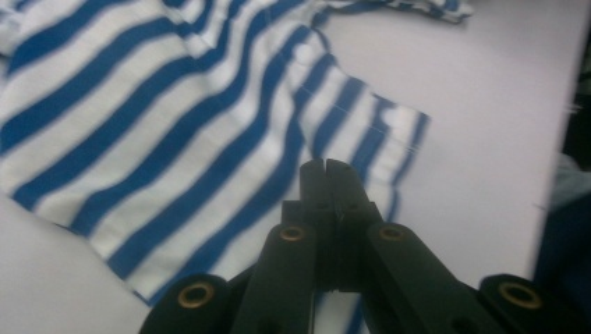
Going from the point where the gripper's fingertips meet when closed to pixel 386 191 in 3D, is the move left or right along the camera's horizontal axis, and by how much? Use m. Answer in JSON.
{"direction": "right", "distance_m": 0.021}

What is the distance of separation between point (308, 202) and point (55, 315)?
83 millimetres

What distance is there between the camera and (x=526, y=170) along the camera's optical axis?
0.431 ft

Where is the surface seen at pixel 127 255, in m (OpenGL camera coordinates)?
(-0.047, -0.025, -0.084)

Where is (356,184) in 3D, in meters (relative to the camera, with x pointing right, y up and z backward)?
(0.018, -0.005, -0.089)

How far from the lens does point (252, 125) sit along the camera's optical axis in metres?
0.109

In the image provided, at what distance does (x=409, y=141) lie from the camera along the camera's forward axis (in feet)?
0.424

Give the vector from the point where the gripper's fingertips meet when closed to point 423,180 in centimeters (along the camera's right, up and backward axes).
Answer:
(4.2, 0.1, -1.1)

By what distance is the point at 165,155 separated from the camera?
0.098 m

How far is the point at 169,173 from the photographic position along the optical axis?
3.79 inches

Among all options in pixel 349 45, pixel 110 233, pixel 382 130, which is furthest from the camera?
pixel 349 45

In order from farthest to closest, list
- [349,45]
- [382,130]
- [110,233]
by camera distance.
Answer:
1. [349,45]
2. [382,130]
3. [110,233]

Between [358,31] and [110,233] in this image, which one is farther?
[358,31]

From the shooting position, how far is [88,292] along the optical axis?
93 millimetres

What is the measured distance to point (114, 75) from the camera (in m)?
0.103

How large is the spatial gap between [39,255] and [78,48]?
7.1cm

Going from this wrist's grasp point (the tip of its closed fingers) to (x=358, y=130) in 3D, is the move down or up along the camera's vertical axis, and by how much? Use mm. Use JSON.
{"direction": "up", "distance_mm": 21}

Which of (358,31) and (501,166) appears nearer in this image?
(501,166)

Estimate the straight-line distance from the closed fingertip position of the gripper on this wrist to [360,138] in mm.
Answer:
22

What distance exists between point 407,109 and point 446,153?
0.026 meters

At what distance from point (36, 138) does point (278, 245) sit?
84mm

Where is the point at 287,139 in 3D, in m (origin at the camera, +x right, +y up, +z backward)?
(-0.002, 0.009, -0.108)

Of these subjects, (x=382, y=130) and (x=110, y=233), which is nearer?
(x=110, y=233)

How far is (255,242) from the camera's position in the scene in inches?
3.68

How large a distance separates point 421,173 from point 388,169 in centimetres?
2.7

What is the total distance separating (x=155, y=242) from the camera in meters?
0.087

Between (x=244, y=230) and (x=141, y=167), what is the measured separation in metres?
0.038
